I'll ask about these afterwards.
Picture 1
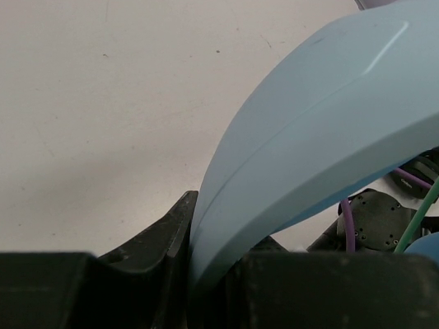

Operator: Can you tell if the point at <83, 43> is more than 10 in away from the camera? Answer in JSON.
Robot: {"result": true}
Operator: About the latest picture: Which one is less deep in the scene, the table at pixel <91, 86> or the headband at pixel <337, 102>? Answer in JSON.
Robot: {"result": "headband"}
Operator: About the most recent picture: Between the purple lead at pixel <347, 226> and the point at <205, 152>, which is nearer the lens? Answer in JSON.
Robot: {"result": "purple lead at pixel <347, 226>"}
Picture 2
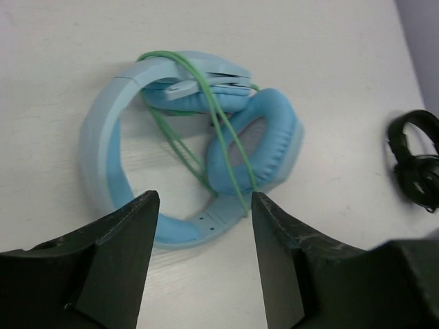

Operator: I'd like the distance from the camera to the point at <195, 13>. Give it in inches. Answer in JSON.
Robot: {"result_in": 13.5}
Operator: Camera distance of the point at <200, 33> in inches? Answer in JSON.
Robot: {"result_in": 13.5}
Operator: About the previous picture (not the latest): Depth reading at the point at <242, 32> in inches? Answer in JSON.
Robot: {"result_in": 25.5}
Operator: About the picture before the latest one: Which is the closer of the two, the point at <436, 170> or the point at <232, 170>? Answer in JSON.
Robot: {"result": "point at <232, 170>"}
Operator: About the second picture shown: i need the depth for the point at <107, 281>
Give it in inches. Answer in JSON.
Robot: {"result_in": 3.2}
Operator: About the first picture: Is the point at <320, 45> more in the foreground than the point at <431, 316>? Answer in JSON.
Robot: {"result": false}
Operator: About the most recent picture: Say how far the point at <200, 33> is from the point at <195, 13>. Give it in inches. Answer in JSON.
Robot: {"result_in": 1.1}
